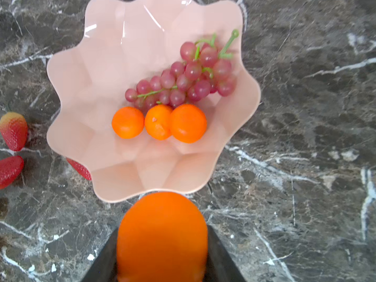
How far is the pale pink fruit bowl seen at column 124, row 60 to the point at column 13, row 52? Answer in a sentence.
Between the pale pink fruit bowl seen at column 124, row 60 and the point at column 13, row 52, the distance is 25.4 cm.
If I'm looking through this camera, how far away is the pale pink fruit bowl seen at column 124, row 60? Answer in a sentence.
From the viewpoint of this photo, the pale pink fruit bowl seen at column 124, row 60 is 25.2 cm away.
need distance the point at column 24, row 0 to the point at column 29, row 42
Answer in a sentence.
The estimated distance from the point at column 29, row 42 to the point at column 24, row 0 is 9.8 cm.
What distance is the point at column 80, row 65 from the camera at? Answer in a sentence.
The point at column 80, row 65 is at a depth of 22.7 cm.
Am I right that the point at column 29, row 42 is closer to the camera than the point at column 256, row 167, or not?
No.
